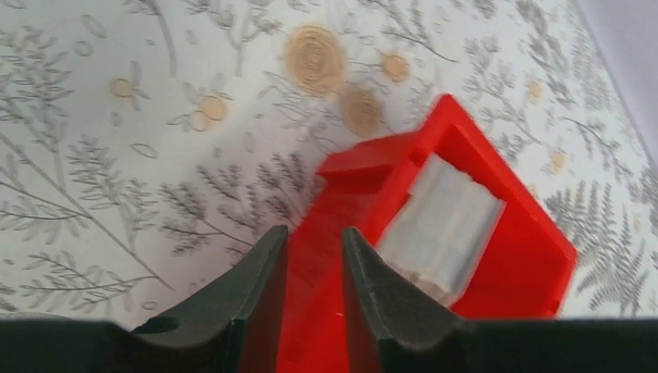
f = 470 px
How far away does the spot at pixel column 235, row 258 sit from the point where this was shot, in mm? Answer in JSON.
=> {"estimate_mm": 230}
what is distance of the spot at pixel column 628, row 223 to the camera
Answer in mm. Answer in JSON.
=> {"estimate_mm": 410}
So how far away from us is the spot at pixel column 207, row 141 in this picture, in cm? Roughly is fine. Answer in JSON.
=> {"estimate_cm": 22}
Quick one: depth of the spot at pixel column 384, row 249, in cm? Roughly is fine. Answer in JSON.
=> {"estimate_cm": 19}
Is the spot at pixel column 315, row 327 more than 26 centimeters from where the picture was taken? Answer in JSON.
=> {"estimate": false}
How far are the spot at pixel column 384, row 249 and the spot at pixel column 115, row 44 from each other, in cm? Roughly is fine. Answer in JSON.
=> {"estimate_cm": 15}
